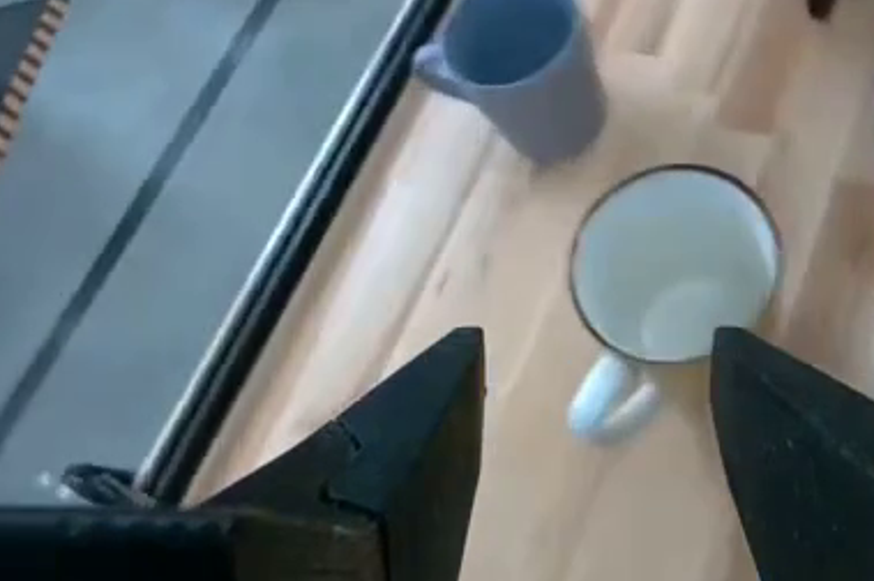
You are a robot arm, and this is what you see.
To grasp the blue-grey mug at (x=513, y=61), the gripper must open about 12 cm.
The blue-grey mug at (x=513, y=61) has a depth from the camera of 49 cm.
